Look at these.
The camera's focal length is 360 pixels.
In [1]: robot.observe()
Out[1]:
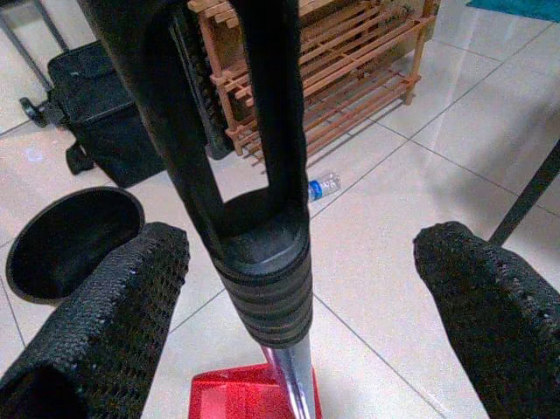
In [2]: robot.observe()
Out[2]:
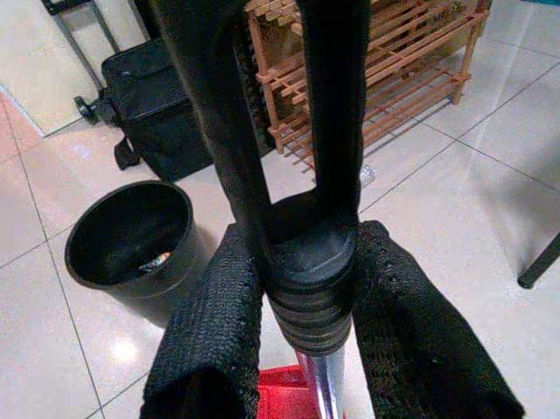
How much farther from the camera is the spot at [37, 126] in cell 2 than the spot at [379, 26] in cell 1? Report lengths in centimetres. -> 34.7 centimetres
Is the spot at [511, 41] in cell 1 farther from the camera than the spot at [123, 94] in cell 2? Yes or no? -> Yes
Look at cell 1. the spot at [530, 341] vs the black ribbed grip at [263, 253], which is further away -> The black ribbed grip at [263, 253]
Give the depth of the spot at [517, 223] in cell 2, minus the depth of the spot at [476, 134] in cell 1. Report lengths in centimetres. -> -18.1 centimetres
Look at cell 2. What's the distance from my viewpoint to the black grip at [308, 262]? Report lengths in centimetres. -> 7.5 centimetres
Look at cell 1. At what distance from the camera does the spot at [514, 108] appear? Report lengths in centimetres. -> 101.1 centimetres
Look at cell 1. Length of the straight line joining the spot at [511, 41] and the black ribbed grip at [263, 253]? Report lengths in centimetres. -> 148.5 centimetres
